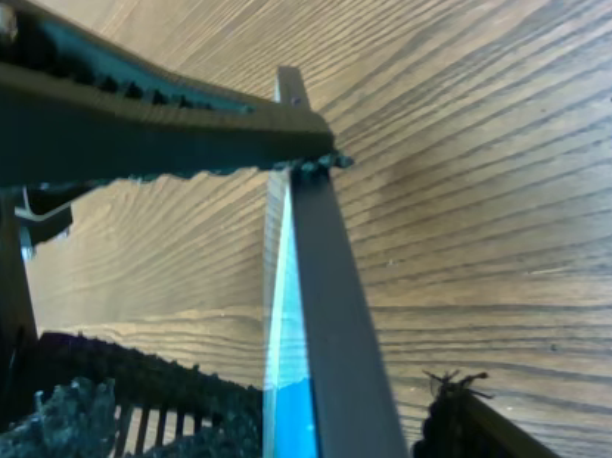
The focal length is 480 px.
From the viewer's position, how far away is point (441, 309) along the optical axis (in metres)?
0.21

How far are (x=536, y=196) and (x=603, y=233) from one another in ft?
0.09

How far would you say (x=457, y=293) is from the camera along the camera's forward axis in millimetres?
203

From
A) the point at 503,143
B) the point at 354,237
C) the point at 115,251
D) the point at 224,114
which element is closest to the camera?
the point at 224,114

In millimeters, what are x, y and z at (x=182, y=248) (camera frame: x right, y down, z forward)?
(-95, 15, 363)

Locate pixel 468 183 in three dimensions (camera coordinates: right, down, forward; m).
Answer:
(0.068, -0.019, 0.206)

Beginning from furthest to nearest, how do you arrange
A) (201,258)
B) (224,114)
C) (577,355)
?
(201,258) → (577,355) → (224,114)

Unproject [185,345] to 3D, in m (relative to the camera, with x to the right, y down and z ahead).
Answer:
(-0.089, 0.085, 0.345)

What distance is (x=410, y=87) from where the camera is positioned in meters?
0.23

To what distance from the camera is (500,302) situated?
190 mm

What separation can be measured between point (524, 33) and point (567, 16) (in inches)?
0.61

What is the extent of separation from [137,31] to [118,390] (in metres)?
0.45

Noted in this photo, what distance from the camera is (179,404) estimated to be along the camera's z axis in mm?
130

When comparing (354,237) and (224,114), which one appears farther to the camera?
(354,237)

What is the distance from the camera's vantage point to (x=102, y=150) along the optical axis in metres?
0.07

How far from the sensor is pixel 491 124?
202 millimetres

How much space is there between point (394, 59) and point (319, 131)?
0.579ft

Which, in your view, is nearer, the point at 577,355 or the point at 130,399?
the point at 130,399

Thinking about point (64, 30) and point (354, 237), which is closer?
point (64, 30)

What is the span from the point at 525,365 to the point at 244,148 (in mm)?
152

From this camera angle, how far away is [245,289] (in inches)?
11.86

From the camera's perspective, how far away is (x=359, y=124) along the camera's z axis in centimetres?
25.3

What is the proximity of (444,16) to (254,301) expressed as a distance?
0.18 meters
